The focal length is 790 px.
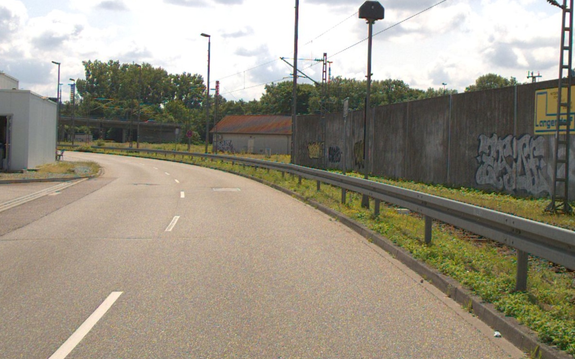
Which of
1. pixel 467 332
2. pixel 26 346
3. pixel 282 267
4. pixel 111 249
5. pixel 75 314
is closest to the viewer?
pixel 26 346

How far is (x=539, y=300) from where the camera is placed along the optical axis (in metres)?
7.44

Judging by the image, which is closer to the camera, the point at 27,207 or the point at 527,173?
the point at 27,207

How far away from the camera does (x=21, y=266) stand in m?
10.2

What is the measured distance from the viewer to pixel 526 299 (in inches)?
290

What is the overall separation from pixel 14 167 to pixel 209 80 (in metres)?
33.0

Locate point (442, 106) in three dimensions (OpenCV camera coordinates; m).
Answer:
(7.19, -3.22, 36.45)

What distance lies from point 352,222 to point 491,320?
27.1 feet

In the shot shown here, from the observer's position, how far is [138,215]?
17.3 m

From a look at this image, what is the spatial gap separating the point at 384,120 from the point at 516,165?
638 inches

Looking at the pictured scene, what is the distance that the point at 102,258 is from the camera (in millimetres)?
10919

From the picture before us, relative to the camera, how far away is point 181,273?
9.59 metres

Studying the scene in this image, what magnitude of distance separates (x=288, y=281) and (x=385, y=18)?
11.8 metres

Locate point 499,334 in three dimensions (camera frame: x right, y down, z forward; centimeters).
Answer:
(179, 124, 668)

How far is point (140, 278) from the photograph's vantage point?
9279mm

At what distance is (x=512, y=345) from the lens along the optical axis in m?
6.34

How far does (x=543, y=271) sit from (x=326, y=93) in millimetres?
44077

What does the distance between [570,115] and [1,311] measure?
18.1m

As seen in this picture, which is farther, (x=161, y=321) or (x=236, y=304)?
(x=236, y=304)

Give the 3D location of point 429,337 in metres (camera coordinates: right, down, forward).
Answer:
(1.16, 1.23, 6.45)

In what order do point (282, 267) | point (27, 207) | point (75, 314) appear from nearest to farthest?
point (75, 314), point (282, 267), point (27, 207)

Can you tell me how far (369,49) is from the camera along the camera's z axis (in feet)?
64.3

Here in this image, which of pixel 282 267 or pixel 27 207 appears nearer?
pixel 282 267
